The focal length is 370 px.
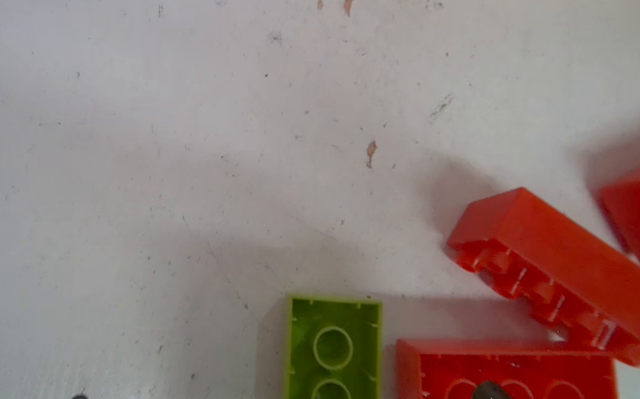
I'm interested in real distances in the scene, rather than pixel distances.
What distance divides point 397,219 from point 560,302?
58mm

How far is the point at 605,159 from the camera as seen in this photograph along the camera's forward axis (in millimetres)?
177

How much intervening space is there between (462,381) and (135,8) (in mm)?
190

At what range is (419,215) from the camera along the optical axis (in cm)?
16.1

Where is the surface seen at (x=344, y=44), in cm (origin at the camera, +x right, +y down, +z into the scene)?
(0.9, -6.3, 16.8)

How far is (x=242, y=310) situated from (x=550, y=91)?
0.155 metres

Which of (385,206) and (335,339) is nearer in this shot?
(335,339)

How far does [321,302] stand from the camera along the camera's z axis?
0.130 metres

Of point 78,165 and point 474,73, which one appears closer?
point 78,165

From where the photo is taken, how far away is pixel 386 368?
0.488 ft

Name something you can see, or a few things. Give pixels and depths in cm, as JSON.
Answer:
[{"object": "small lime brick", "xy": [332, 376], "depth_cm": 12.8}, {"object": "white table", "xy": [7, 115], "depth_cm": 14.0}, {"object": "tipped red brick", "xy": [576, 274], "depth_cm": 13.5}]

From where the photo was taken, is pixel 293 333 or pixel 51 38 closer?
pixel 293 333

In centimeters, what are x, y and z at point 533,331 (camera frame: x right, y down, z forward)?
(8.1, 4.9, 16.2)

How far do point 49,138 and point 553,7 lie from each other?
0.742 ft

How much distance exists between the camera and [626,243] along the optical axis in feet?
0.567

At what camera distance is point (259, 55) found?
0.161 metres

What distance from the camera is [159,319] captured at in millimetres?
137

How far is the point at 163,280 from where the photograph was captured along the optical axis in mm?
140
